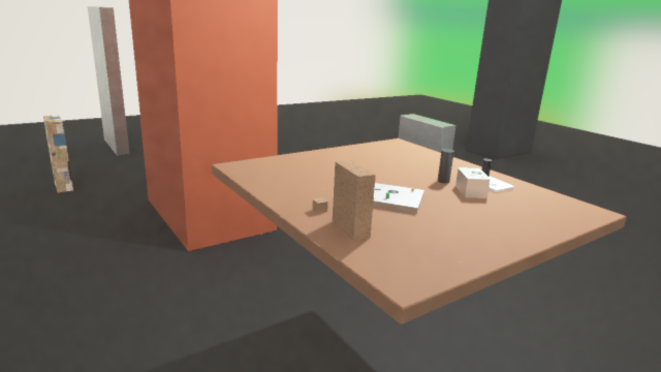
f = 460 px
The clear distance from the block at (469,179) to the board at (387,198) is 0.10 m.
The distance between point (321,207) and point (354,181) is 0.17 m.
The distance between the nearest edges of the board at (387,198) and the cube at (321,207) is 0.09 m.
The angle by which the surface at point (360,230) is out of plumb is 0 degrees.
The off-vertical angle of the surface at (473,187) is 0 degrees.
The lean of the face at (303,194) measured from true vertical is 90 degrees.
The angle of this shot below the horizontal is 20 degrees.
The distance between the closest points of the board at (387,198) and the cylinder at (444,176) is 0.12 m.
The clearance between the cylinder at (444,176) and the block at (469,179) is 0.02 m.
